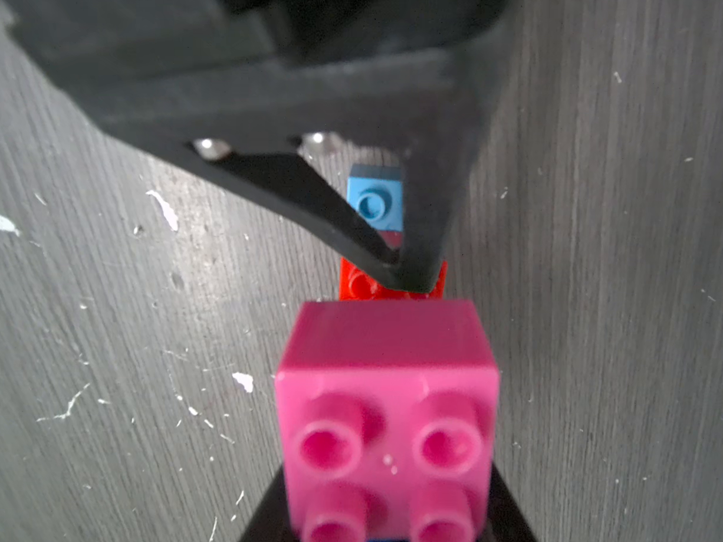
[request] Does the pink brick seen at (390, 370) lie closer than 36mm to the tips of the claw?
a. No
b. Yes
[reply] a.
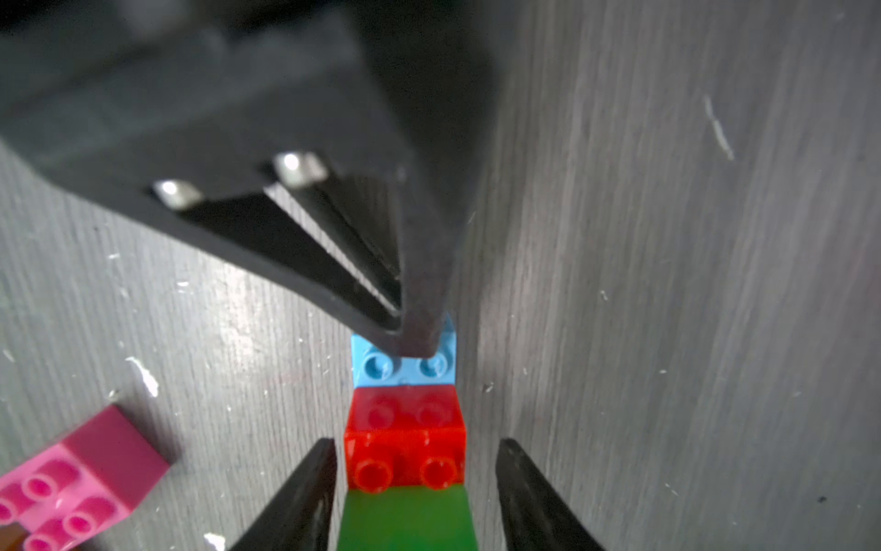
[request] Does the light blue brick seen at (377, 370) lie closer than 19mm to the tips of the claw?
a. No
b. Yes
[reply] a.
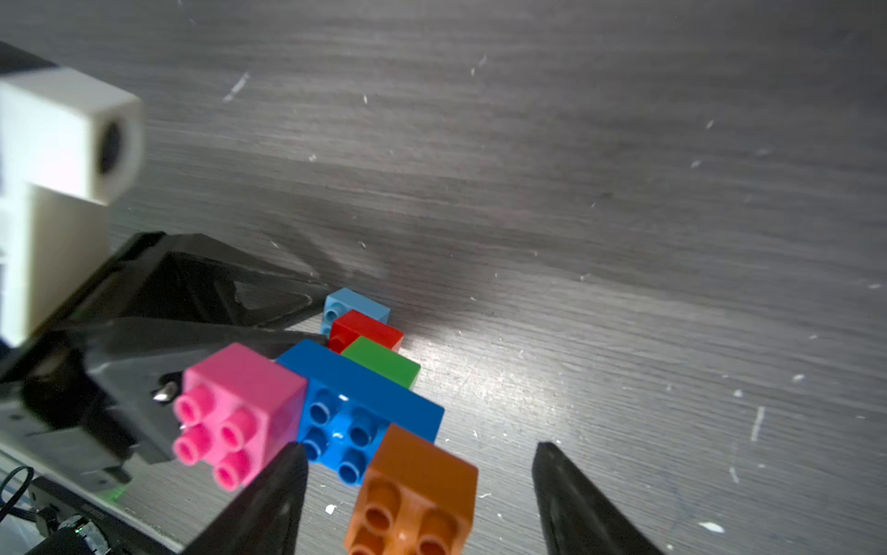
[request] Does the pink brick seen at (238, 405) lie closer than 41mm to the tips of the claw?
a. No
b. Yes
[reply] a.
